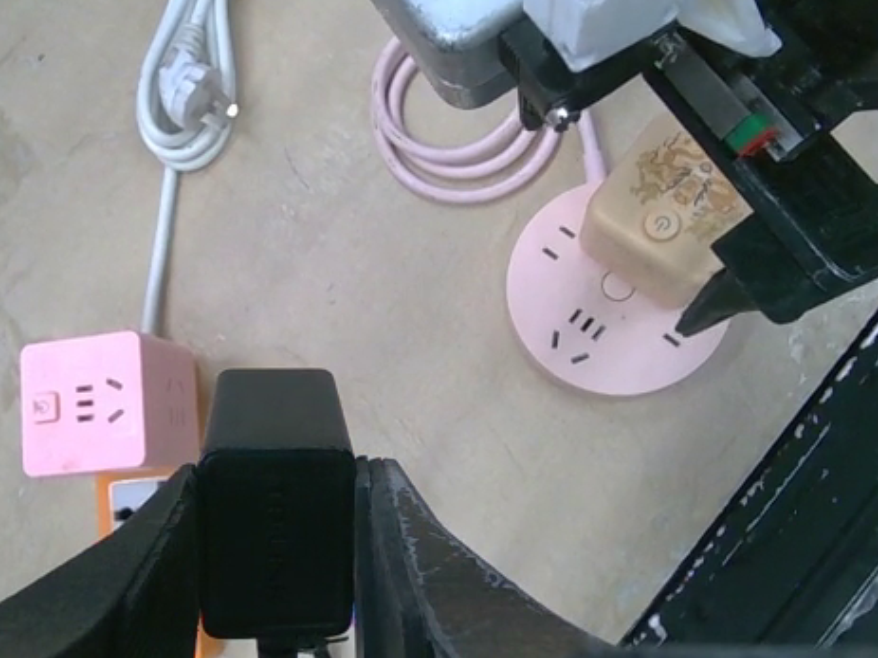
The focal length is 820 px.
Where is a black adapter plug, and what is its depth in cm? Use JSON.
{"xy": [277, 456], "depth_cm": 12.8}
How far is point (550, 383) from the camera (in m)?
0.399
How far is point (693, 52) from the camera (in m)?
0.161
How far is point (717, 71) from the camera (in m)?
0.160
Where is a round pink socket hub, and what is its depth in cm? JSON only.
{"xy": [602, 338], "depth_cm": 37.0}
